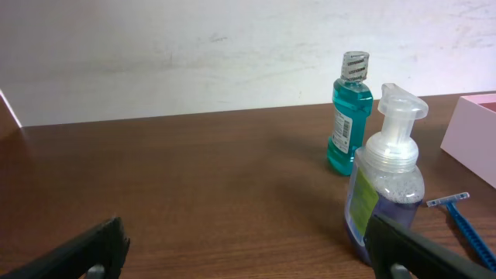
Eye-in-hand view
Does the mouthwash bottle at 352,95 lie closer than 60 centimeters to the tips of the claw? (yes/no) Yes.
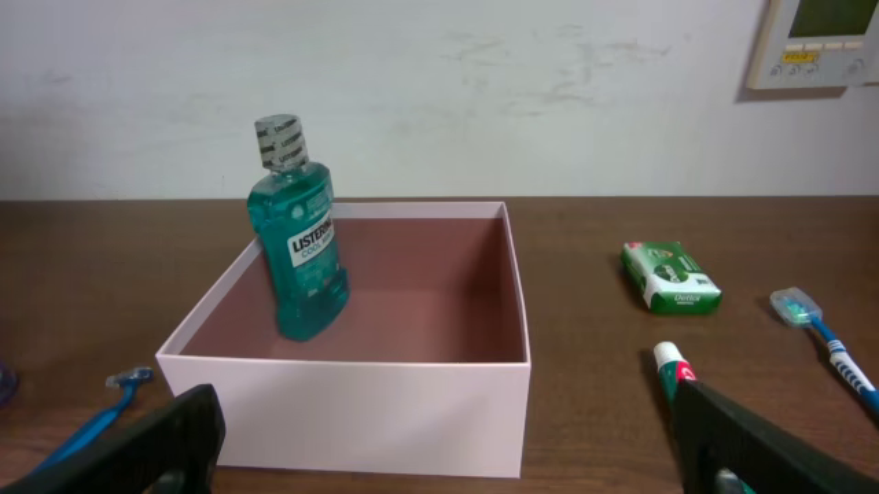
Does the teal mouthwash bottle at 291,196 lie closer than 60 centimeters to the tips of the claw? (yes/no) Yes.
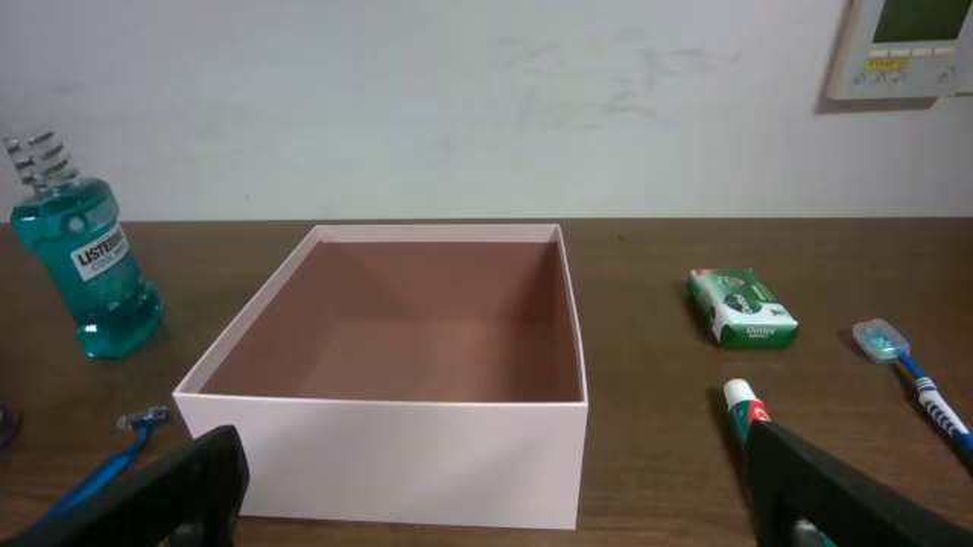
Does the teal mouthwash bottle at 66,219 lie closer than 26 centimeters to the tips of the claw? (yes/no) No.
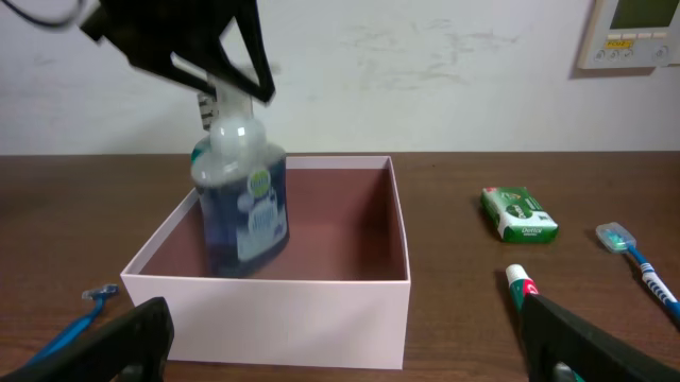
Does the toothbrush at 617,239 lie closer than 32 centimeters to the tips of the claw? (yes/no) No.
